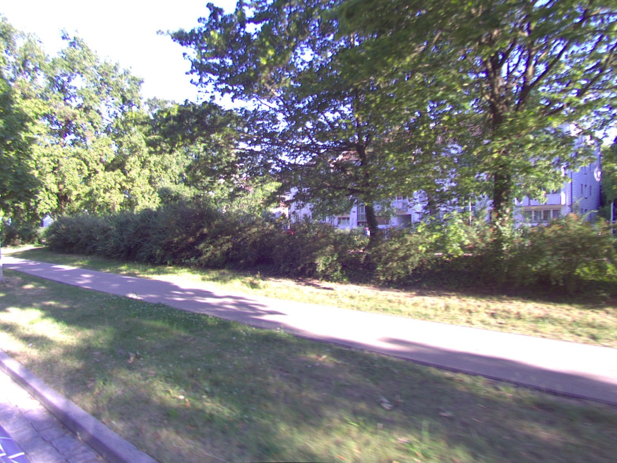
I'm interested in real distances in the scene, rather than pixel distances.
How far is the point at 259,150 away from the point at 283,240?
9.53 feet

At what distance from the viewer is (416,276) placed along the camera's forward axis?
335 inches

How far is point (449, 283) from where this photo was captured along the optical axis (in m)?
7.78

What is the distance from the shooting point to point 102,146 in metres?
27.9

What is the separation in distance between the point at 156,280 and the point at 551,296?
27.1 feet

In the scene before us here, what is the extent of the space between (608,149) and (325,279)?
6510mm

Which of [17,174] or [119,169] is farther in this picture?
[119,169]

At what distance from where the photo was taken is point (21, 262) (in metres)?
15.5

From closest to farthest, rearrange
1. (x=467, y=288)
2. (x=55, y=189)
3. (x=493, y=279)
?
(x=467, y=288) < (x=493, y=279) < (x=55, y=189)

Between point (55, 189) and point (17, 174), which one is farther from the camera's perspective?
point (55, 189)

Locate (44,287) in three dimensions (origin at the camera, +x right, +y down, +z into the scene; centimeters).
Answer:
(-622, 128, 879)

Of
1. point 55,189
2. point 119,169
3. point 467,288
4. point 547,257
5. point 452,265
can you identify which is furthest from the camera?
point 119,169

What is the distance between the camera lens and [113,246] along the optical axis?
16.1m

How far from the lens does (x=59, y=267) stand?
44.0ft

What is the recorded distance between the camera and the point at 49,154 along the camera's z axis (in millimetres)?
27661

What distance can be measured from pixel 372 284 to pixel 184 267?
6284mm

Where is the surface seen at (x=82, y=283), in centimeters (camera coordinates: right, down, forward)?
(-546, 123, 905)

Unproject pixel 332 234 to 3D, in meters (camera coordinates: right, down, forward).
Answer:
(0.60, 0.07, 9.77)

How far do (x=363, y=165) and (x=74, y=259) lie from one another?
1349 centimetres

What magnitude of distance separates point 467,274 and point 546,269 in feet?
4.47

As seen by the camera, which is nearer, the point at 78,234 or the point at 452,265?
the point at 452,265

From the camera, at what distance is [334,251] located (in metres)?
9.73

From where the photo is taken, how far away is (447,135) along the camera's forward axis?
42.0 feet
